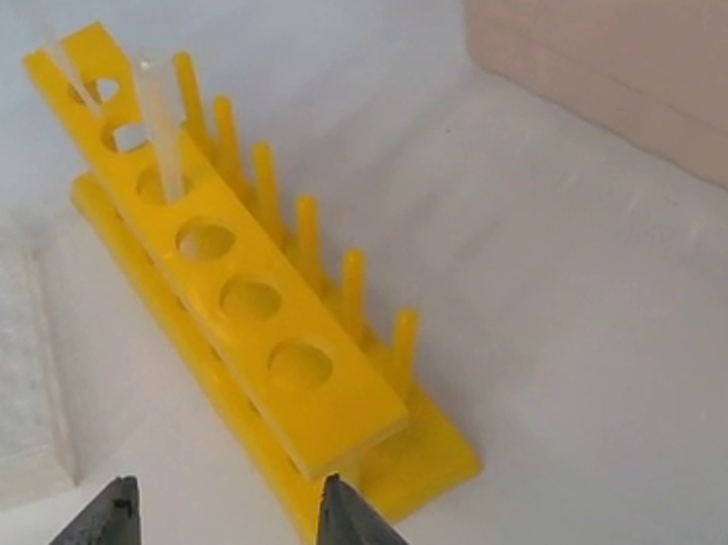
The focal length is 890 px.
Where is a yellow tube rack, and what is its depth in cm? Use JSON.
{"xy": [318, 400], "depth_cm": 28.5}
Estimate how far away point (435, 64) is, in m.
0.47
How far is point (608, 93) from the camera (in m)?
0.41
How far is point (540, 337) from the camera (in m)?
0.39
